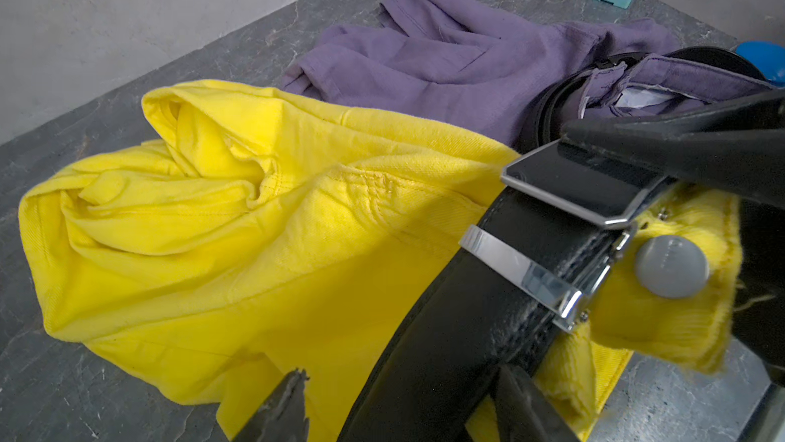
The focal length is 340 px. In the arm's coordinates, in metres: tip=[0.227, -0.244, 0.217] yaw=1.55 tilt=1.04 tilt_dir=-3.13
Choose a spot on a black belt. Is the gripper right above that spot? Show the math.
Black belt: at (441, 332)
Spot straight below the gripper: (402, 393)
Error right in the image: about 0.013 m
Error up in the image: about 0.014 m
Image right, in the arm's axes = (cos(yaw), sin(yaw)) = (cos(1.55), sin(1.55)) = (0.021, 1.000)
Image up, in the arm's axes = (-sin(yaw), cos(yaw)) = (-1.000, 0.021)
Move = error right * image right + error up * image up = 0.013 * (0.021, 1.000) + 0.014 * (-1.000, 0.021) = (-0.014, 0.013) m
New position = tip + move = (0.227, -0.244) + (-0.014, 0.013) = (0.213, -0.231) m
Distance to move = sqrt((-0.014)^2 + 0.013^2) = 0.019 m
Lined up (within 0.02 m)? 0.019 < 0.02, so yes
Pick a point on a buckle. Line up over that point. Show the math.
Buckle: at (576, 186)
Spot straight below the gripper: (402, 393)
Error right in the image: about 0.054 m
Error up in the image: about 0.049 m
Image right, in the arm's axes = (cos(yaw), sin(yaw)) = (cos(1.55), sin(1.55)) = (0.021, 1.000)
Image up, in the arm's axes = (-sin(yaw), cos(yaw)) = (-1.000, 0.021)
Move = error right * image right + error up * image up = 0.054 * (0.021, 1.000) + 0.049 * (-1.000, 0.021) = (-0.048, 0.055) m
New position = tip + move = (0.227, -0.244) + (-0.048, 0.055) = (0.179, -0.189) m
Distance to move = sqrt((-0.048)^2 + 0.055^2) = 0.073 m
Lined up before the move (within 0.02 m)? 0.073 >= 0.02, so no
